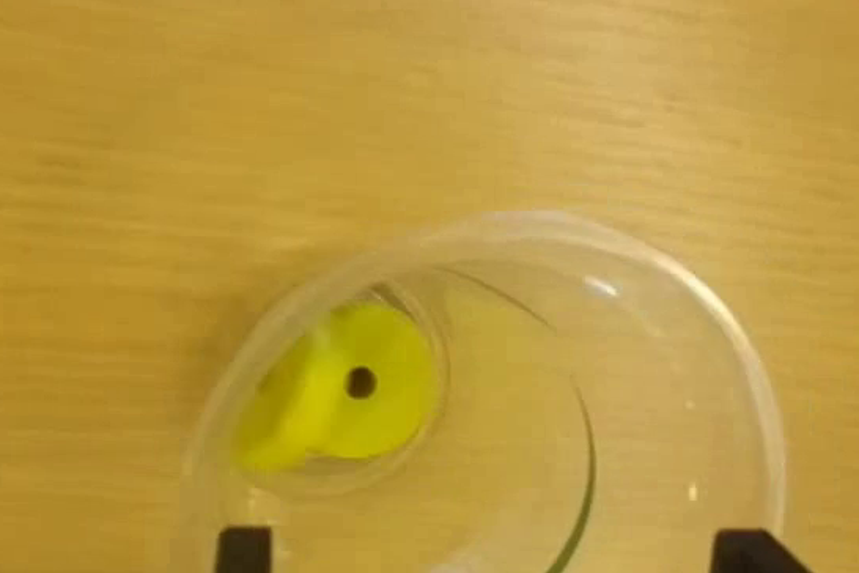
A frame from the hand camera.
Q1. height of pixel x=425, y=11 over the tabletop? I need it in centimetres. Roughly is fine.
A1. 0 centimetres

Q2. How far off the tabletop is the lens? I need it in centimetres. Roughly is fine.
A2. 26 centimetres

